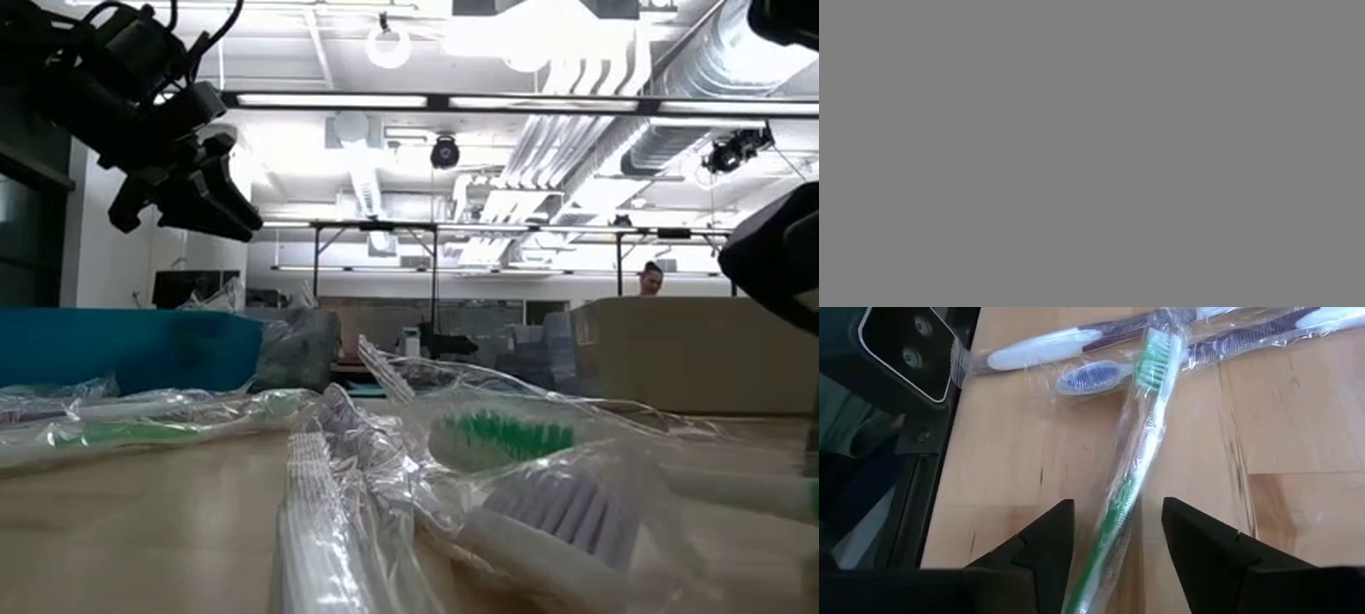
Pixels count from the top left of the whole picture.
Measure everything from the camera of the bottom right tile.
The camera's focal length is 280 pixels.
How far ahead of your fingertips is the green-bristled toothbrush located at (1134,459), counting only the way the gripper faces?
10 mm

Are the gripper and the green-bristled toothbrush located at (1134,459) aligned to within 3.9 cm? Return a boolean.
true

